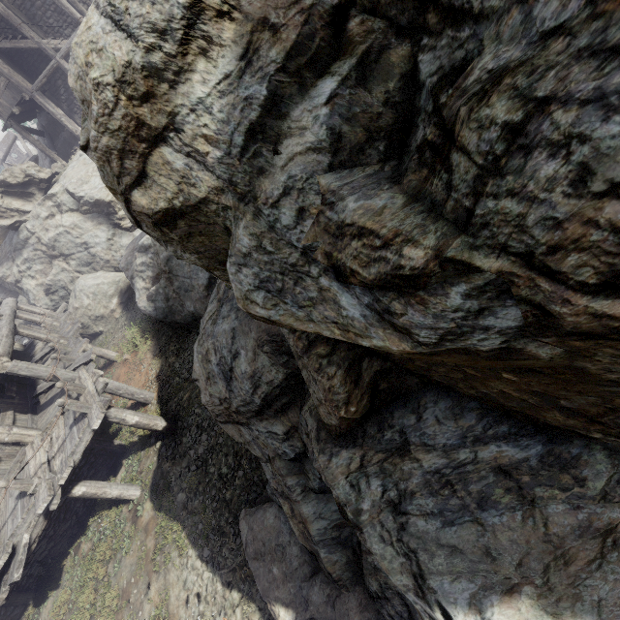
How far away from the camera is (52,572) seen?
10.1 metres

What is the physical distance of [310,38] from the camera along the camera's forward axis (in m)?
1.28

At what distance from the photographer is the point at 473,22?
0.97 meters

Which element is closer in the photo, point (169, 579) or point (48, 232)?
point (169, 579)

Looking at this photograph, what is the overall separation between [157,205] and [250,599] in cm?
772

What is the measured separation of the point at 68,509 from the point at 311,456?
11103mm

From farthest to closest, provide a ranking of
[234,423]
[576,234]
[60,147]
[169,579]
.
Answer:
[60,147] > [169,579] > [234,423] > [576,234]

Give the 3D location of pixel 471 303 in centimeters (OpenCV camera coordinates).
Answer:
(59, -2, 114)

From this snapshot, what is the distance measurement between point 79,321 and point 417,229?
1921 cm

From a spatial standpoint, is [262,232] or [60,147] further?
[60,147]

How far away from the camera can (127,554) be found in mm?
8805

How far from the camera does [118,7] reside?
1607 mm

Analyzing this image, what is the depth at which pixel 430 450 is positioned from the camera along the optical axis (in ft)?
8.53

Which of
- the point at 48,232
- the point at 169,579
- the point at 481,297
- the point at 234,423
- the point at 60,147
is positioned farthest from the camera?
the point at 60,147

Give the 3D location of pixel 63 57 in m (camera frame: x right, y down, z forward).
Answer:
(-13.32, -13.64, 16.75)

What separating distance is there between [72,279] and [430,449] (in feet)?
70.7

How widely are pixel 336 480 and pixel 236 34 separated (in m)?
3.35

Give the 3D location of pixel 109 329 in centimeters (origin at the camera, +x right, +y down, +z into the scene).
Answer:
(-1103, 110, 1709)

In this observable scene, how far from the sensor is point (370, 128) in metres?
1.29

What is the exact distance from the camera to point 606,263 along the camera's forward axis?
0.85 m

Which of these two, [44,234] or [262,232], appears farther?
[44,234]

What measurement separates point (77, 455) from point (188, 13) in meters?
10.3

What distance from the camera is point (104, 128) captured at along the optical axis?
5.96 ft
